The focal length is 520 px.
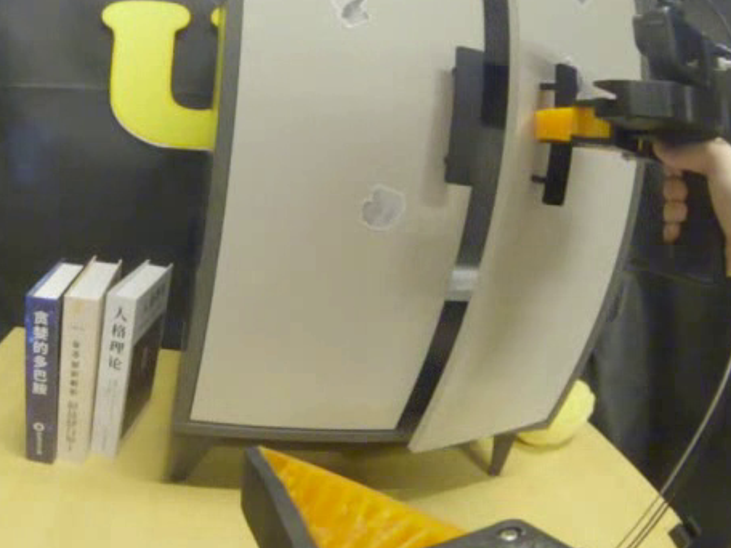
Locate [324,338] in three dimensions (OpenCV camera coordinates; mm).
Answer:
(-42, 80, 566)

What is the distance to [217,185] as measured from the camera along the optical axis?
18.62 inches

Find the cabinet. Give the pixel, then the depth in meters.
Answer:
(366, 161), 0.514 meters

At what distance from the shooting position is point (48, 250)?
912mm

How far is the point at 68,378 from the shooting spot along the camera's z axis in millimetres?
533

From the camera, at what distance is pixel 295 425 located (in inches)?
23.60

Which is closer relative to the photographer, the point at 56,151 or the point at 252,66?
the point at 252,66

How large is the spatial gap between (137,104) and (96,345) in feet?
2.026

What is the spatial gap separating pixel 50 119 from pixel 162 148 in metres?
0.246

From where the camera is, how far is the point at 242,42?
1.434ft

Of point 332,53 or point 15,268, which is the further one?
point 15,268

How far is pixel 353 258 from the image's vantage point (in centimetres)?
54.4

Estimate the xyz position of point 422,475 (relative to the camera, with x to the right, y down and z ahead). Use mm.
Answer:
(121, 341, 747)

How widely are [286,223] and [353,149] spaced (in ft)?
0.354

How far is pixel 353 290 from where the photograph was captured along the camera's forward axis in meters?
0.556

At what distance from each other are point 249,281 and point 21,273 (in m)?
0.712

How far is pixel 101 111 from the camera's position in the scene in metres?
0.874
